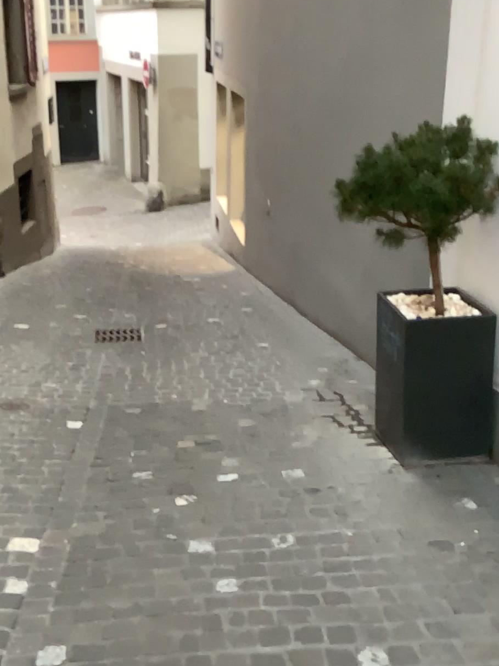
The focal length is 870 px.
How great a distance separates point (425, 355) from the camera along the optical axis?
3.88 metres

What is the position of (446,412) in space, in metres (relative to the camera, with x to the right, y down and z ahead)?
(0.89, 0.36, 3.98)

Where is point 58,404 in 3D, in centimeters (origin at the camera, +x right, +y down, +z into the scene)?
(-109, 41, 494)

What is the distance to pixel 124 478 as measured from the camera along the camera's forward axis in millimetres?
3926

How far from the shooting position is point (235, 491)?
3.77 metres

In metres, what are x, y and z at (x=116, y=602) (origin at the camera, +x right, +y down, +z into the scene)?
(-0.44, 0.89, 2.86)

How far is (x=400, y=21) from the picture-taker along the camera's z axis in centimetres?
492

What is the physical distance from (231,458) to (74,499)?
2.69 feet

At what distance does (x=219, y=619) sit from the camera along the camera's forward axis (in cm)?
275

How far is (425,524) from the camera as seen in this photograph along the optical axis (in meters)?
3.39

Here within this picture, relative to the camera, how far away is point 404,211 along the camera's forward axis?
3797 mm

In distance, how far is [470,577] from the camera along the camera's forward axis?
117 inches

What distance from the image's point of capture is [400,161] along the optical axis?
384 cm
